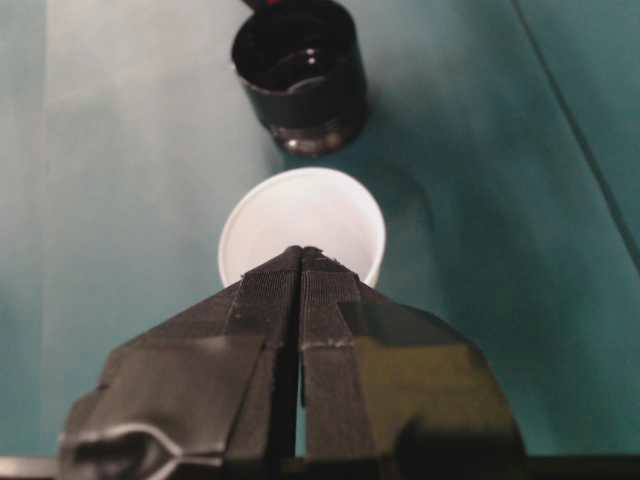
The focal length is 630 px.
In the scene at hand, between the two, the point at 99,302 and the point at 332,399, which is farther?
the point at 99,302

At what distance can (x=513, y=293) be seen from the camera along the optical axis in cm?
32.4

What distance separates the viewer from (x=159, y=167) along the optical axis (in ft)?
1.328

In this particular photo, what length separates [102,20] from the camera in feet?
1.568

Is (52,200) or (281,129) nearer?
(281,129)

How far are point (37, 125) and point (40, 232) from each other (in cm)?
9.2

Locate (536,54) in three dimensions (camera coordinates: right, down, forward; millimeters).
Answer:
(126, -133, 385)

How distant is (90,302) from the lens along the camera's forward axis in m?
0.371

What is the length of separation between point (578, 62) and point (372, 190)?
14.9cm

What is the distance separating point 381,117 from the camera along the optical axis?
38.8 cm

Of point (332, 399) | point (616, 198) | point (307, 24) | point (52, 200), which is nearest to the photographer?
point (332, 399)

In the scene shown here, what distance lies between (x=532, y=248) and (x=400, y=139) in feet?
0.342

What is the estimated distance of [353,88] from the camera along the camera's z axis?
0.353m

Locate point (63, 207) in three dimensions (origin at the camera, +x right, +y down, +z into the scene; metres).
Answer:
(-0.176, -0.040, 0.406)

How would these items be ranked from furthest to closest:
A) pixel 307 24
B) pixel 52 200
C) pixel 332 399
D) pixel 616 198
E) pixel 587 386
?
pixel 52 200, pixel 307 24, pixel 616 198, pixel 587 386, pixel 332 399

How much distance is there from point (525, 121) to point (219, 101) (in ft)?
0.649

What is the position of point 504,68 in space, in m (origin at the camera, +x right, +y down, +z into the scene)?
(0.106, -0.124, 0.385)

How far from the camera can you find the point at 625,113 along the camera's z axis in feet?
1.167

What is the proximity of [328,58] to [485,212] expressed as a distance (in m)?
0.139

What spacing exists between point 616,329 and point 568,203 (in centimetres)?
7.4

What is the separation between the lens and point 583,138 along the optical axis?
1.164 ft

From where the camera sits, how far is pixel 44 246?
396 millimetres

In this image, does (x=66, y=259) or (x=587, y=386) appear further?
(x=66, y=259)
